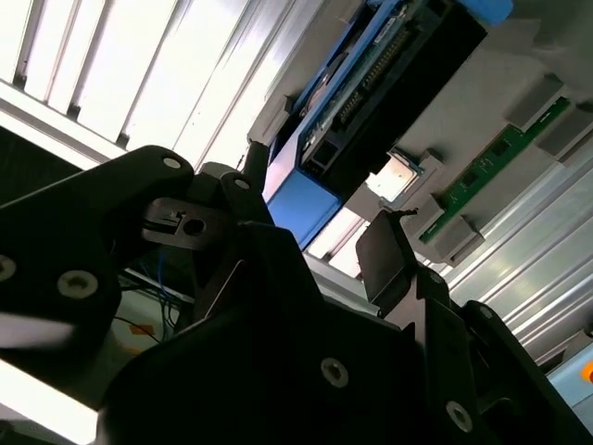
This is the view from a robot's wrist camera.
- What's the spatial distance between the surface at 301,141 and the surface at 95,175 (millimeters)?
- approximately 83 millimeters
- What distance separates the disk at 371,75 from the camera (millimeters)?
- approximately 118 millimeters
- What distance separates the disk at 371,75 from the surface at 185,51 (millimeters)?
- approximately 183 millimeters
